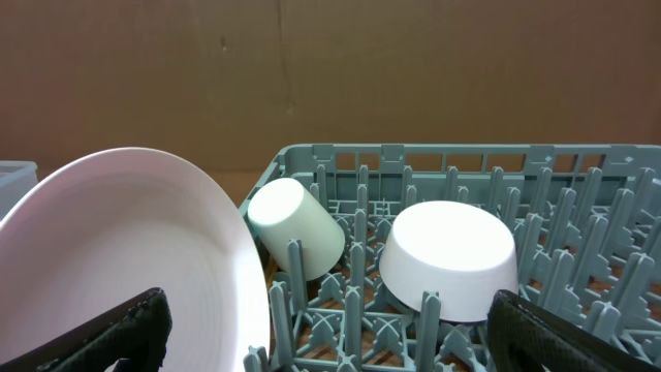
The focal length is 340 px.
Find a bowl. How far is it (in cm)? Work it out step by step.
Position in the image: (449, 253)
Edges: (388, 238), (516, 284)
Span in the image = sqrt((516 - 388)^2 + (284 - 238)^2) = 136 px
Real span: about 10.4 cm
Distance = focal length * real span / span in the image = 340 * 10.4 / 136 = 26.0 cm
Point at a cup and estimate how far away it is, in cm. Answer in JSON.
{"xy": [301, 233], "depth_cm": 29.6}
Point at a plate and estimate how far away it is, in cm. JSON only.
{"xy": [125, 259], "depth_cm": 18.6}
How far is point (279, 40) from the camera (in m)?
0.547
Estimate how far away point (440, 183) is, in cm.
45.3
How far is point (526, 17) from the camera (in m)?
0.490
